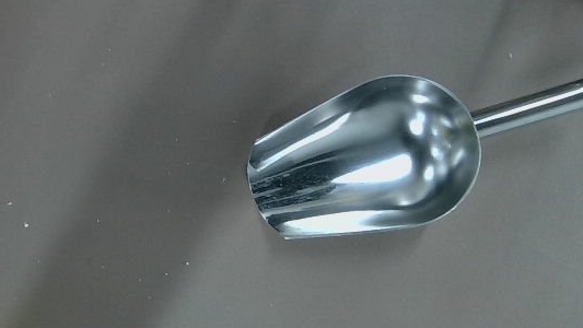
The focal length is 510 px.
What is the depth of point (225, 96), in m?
0.364
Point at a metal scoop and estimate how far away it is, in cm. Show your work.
Location: (382, 157)
Opposite edges: (409, 77), (424, 223)
Apparent size = sqrt((424 - 409)^2 + (223 - 77)^2) = 147 px
Actual size: about 9.3 cm
Depth = focal length * actual size / apparent size = 510 * 9.3 / 147 = 32.3 cm
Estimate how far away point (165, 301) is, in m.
0.352
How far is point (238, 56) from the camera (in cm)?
36.6
